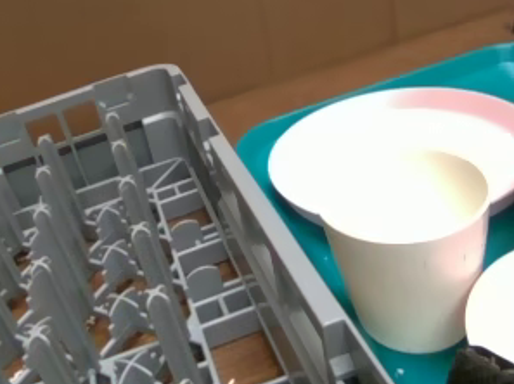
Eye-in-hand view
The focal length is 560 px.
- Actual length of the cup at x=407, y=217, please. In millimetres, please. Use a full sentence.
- The actual length of the cup at x=407, y=217 is close to 99 mm.
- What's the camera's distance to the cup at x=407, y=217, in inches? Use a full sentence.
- The distance between the lens and the cup at x=407, y=217 is 11 in.
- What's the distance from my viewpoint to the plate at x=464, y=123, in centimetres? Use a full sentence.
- From the viewpoint of this photo, the plate at x=464, y=123 is 42 cm away.
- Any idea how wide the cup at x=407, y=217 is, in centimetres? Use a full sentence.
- The real-world width of the cup at x=407, y=217 is close to 6 cm.
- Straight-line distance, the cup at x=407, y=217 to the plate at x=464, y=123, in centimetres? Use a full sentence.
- The real-world distance between the cup at x=407, y=217 and the plate at x=464, y=123 is approximately 18 cm.
